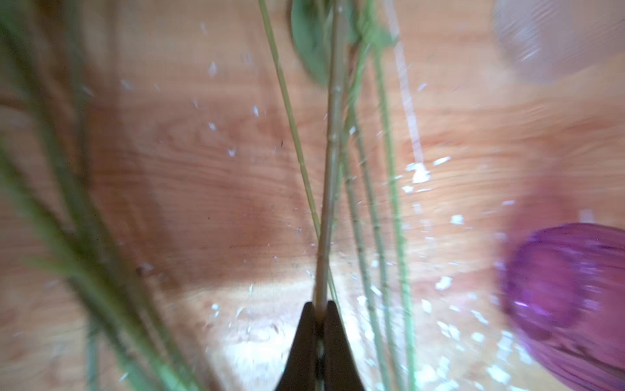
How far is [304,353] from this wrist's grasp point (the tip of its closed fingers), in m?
0.029

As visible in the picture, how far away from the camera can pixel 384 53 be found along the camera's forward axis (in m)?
0.156

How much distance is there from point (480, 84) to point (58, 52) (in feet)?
0.891

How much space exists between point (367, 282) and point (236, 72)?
15.2 cm

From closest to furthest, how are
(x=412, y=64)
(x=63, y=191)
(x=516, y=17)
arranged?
(x=63, y=191), (x=412, y=64), (x=516, y=17)

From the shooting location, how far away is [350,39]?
0.148 metres

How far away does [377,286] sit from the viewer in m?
0.150

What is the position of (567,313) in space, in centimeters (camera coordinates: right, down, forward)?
(15.5, 7.3, 13.6)

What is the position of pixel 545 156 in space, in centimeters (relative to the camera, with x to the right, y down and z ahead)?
(19.3, -2.5, 18.5)

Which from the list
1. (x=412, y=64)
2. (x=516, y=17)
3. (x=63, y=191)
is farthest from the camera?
(x=516, y=17)

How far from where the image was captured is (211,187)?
0.425ft

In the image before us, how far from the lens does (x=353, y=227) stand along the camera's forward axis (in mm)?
147

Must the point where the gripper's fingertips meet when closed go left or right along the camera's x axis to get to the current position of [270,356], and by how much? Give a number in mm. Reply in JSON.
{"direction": "left", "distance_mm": 28}

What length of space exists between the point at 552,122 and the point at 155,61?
302mm

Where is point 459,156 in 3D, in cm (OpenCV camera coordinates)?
(10.8, -2.2, 16.7)

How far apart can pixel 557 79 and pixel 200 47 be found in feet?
0.935

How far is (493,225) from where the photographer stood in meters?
0.172

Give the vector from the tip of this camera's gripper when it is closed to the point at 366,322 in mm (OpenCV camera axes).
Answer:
(33, 34, 54)

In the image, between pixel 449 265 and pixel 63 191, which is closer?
pixel 63 191

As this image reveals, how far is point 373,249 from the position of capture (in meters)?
0.150

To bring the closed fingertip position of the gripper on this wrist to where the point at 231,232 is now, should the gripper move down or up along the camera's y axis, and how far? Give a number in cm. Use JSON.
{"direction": "up", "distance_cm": 2.6}

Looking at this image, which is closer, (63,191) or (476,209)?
(63,191)

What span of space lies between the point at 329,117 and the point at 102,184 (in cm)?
13.4

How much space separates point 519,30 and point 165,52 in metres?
0.265

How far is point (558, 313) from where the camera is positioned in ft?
0.458

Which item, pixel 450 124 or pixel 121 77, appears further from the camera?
pixel 450 124

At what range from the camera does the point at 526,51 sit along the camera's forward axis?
18.3cm
